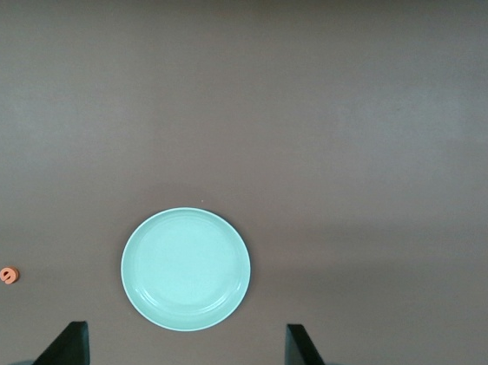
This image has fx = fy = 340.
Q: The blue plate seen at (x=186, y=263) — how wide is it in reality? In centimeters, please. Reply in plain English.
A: 19.7 cm wide.
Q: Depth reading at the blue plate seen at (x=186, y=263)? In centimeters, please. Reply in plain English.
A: Around 53.7 cm.
